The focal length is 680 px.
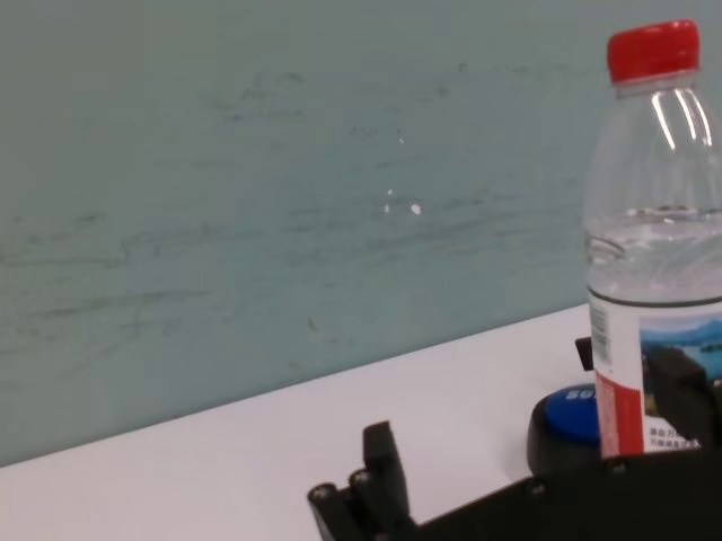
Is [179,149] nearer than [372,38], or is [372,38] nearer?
[179,149]

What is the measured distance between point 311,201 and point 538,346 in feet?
0.73

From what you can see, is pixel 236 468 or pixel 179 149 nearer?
pixel 236 468

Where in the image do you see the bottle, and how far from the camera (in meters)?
(654,225), 0.252 meters

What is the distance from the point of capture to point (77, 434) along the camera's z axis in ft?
1.64

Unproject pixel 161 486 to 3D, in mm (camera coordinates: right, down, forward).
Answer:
(-130, 127, 428)

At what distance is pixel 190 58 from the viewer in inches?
18.73

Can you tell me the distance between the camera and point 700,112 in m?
0.25

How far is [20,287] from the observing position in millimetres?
466

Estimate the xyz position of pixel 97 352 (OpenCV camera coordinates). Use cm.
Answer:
(-19.6, 5.0, 49.4)

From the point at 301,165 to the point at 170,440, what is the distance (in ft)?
0.74

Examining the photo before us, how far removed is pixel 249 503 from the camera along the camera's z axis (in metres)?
0.40

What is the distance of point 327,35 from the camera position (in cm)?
50.9

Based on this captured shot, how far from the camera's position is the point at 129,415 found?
0.51 meters

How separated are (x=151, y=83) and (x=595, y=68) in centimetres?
37.8

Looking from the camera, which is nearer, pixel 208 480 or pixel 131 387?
pixel 208 480

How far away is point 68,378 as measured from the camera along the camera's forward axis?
1.607 ft

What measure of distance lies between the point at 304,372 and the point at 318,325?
4.1 centimetres
